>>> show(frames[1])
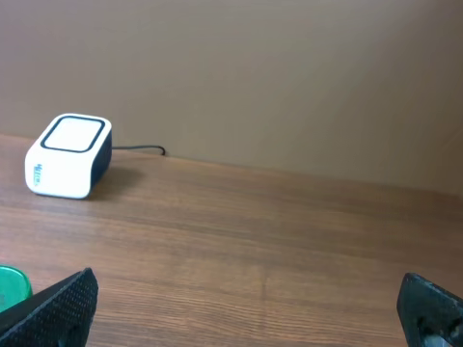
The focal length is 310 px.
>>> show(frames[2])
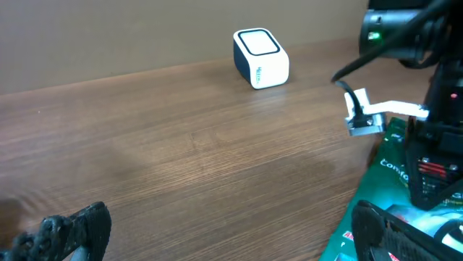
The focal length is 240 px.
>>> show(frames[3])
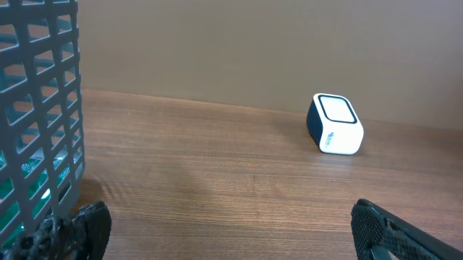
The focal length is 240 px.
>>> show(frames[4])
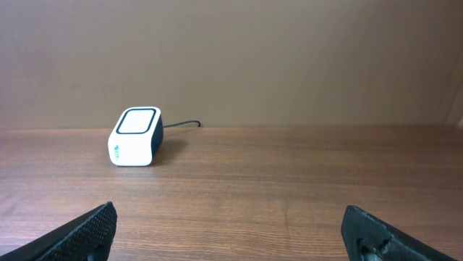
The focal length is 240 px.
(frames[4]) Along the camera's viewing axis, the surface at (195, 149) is 21 inches out.
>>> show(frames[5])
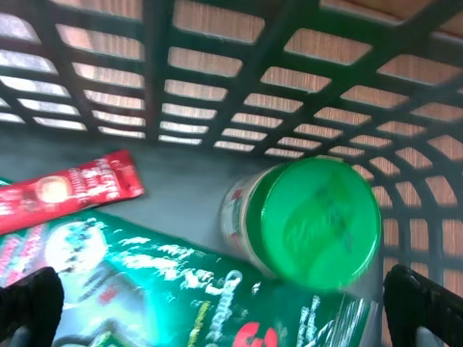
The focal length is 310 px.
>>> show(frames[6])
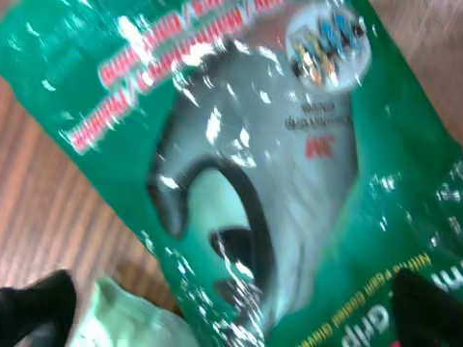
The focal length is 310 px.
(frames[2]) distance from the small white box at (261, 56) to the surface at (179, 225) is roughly 14 inches
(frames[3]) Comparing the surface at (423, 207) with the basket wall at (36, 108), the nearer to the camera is the basket wall at (36, 108).
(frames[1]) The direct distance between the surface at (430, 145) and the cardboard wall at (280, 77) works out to 14 inches.
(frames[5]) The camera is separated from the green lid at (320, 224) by 6 inches.
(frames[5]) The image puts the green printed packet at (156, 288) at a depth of 8 inches.
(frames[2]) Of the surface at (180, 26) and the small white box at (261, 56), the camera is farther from the surface at (180, 26).
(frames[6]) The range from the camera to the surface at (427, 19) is 5 inches.
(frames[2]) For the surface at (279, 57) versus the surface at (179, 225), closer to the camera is the surface at (179, 225).
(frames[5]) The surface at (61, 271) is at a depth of 8 inches.
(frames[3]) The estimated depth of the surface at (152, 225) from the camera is 11 inches.
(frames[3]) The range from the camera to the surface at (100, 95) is 22 inches.
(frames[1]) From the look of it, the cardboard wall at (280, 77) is 22 inches from the camera.
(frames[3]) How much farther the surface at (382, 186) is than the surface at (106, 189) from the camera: 4 inches.
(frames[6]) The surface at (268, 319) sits 5 inches from the camera.
